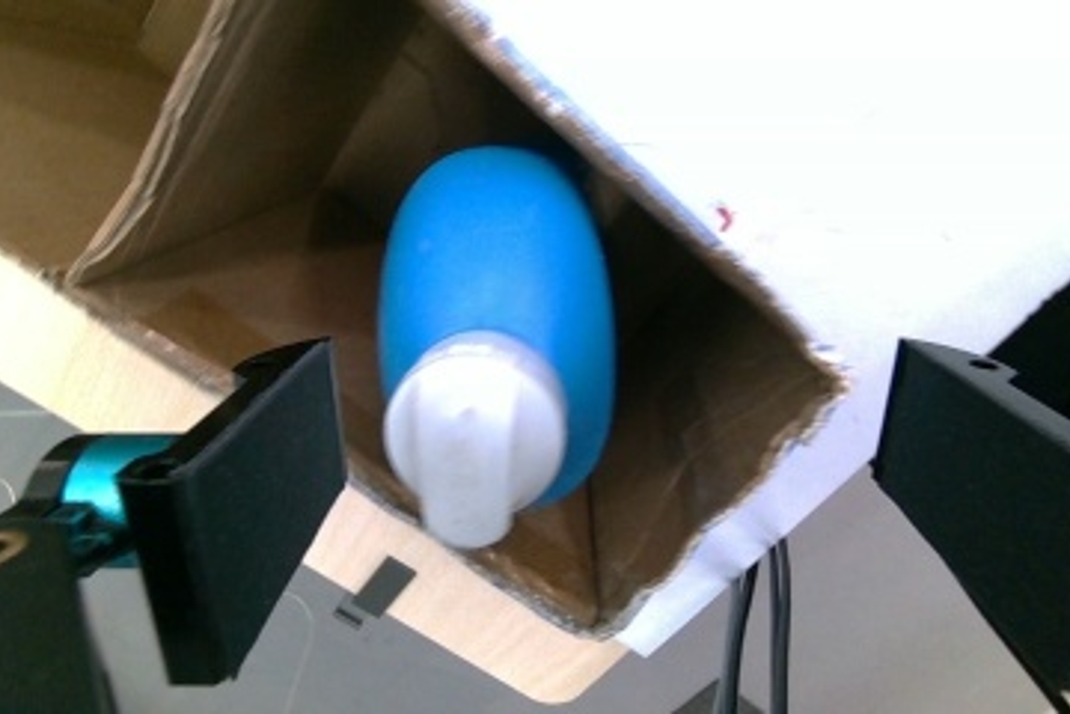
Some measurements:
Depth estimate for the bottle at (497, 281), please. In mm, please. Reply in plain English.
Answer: About 131 mm from the camera.
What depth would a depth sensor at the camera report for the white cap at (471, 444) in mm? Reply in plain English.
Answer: Depth: 109 mm.
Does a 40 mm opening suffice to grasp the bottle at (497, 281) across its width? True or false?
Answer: False
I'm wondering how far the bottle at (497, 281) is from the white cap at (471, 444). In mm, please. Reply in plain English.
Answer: It's about 37 mm.
